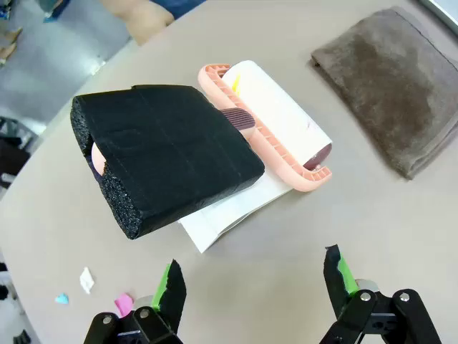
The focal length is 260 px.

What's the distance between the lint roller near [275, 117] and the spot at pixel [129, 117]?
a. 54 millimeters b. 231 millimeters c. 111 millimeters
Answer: c
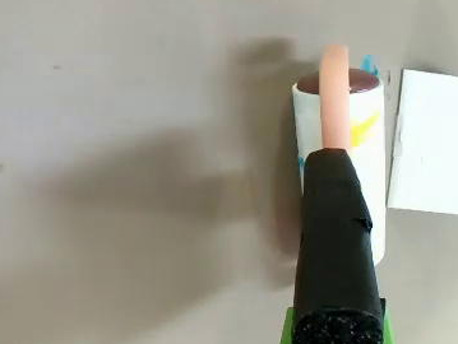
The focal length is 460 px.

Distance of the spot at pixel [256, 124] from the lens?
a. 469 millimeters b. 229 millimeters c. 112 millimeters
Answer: b
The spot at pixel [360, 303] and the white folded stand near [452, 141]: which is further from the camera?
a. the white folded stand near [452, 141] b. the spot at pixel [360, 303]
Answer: a
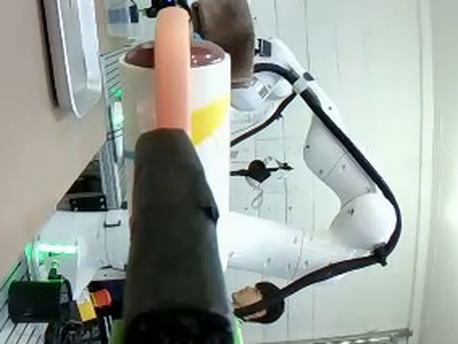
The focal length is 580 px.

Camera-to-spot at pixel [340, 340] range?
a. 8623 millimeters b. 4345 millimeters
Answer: b
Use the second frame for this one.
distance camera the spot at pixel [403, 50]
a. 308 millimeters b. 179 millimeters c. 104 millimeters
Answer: a
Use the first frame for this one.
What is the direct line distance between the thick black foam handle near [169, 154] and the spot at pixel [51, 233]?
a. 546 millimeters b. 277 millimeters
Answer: b
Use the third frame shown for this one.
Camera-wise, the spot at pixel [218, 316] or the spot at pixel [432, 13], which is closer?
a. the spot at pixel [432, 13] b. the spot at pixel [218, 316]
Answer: b
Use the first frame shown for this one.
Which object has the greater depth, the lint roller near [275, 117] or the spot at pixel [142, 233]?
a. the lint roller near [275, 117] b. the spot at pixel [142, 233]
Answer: a
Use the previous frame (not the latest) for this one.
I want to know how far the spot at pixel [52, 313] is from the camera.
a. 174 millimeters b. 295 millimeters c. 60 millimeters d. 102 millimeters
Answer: a
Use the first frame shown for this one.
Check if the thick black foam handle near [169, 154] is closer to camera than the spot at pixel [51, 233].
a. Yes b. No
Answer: a
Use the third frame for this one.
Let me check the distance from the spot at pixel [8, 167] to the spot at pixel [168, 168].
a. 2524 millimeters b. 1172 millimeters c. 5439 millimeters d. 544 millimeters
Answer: d
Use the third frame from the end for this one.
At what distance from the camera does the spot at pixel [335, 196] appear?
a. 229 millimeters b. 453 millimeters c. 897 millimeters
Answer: a
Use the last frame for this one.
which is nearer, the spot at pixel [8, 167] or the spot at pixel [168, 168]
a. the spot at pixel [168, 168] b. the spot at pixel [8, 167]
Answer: a
